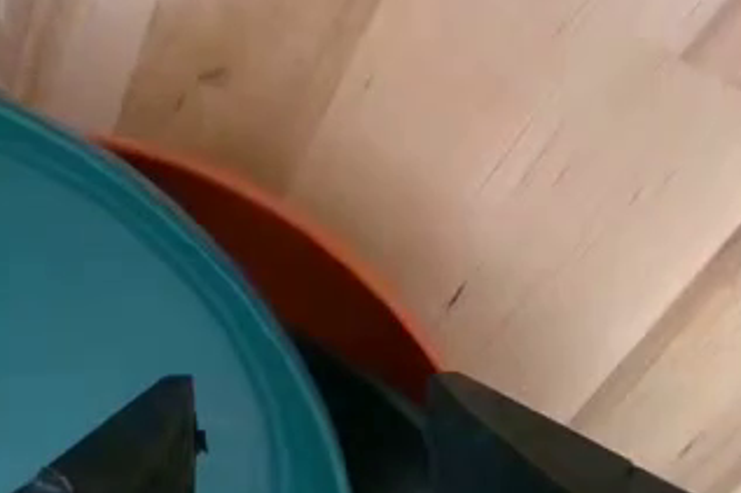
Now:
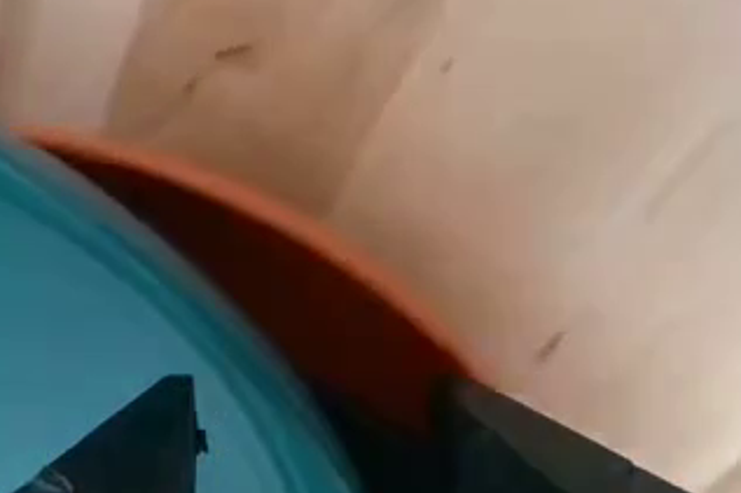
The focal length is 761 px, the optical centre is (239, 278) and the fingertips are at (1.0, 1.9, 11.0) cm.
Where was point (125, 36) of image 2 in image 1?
[131, 63]
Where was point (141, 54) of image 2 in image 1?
[143, 76]
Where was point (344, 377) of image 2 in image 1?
[314, 327]
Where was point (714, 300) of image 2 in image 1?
[570, 253]
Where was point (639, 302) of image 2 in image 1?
[518, 256]
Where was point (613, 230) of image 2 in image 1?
[494, 203]
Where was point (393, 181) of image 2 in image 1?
[335, 167]
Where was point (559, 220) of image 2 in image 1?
[456, 196]
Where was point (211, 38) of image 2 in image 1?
[195, 65]
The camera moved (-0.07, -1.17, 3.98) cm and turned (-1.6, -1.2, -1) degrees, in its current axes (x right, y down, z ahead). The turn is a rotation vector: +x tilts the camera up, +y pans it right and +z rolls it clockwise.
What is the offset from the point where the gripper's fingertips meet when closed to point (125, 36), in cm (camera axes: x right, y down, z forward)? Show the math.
In image 1: (131, 63)
Lens distortion: small
With the camera's turn undone = (131, 63) rotated by (1.6, 1.2, 1) degrees = (150, 39)
Shift in x = 150 - 125 = 25 px
Pixels from centre = 150 - 239 = -89 px
Depth = (focal length · move right - pixels from centre · move ahead) / shift = (761 · (-0.07) - (-89) · 3.98) / 25 = (-53.27 - (-354.22)) / 25 = 300.95 / 25 = 12.0 cm
Right of the camera = (x - centre x) · depth / focal length = (125 - 239) · 12.0 / 761 = -1.8 cm
Down from the camera = (y - centre y) · depth / focal length = (36 - 278) · 12.0 / 761 = -3.8 cm
Offset = (right, down, depth) - fingertips = (-1.8, -3.8, 12.0) - (1.0, 1.9, 11.0) = (-2.8, -5.7, 1.0) cm
If I closed now, would that point be between the fingertips? no
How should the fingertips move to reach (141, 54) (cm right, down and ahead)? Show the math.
In image 1: (143, 76)
Lens distortion: small
With the camera's turn undone = (143, 76) rotated by (1.6, 1.2, 1) degrees = (162, 52)
Shift in x = 162 - 141 = 21 px
Pixels from centre = 162 - 239 = -77 px
Depth = (focal length · move right - pixels from centre · move ahead) / shift = (761 · (-0.07) - (-77) · 3.98) / 21 = (-53.27 - (-306.46)) / 21 = 253.19 / 21 = 12.1 cm
Right of the camera = (x - centre x) · depth / focal length = (141 - 239) · 12.1 / 761 = -1.6 cm
Down from the camera = (y - centre y) · depth / focal length = (54 - 278) · 12.1 / 761 = -3.6 cm
Offset = (right, down, depth) - fingertips = (-1.6, -3.6, 12.1) - (1.0, 1.9, 11.0) = (-2.6, -5.5, 1.1) cm
If I closed now, would that point be between the fingertips? no
